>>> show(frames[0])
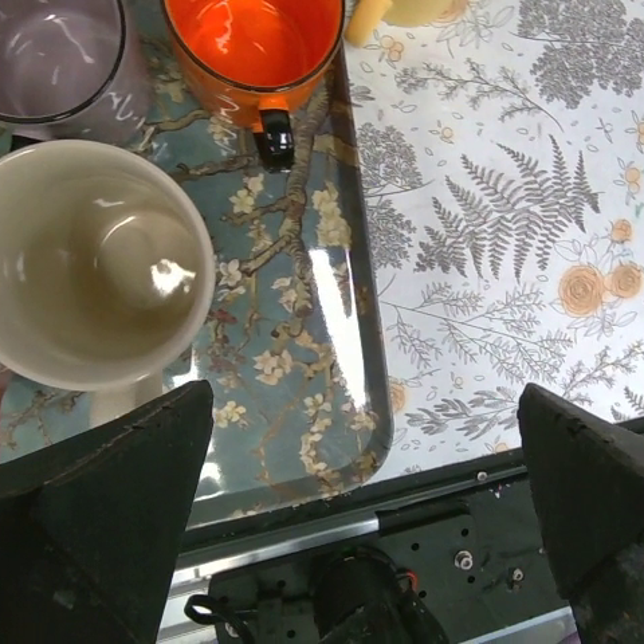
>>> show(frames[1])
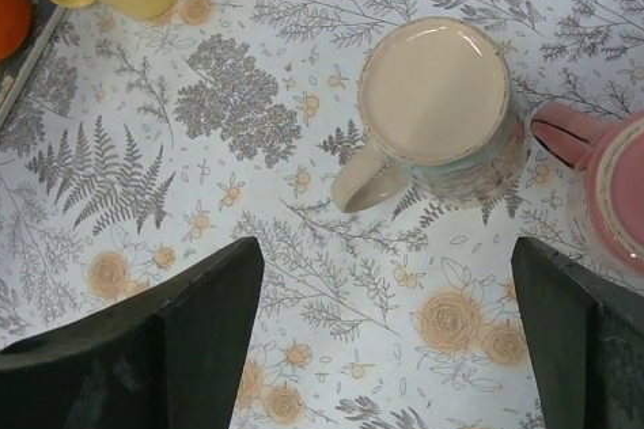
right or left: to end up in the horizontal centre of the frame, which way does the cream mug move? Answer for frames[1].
left
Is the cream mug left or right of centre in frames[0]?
left
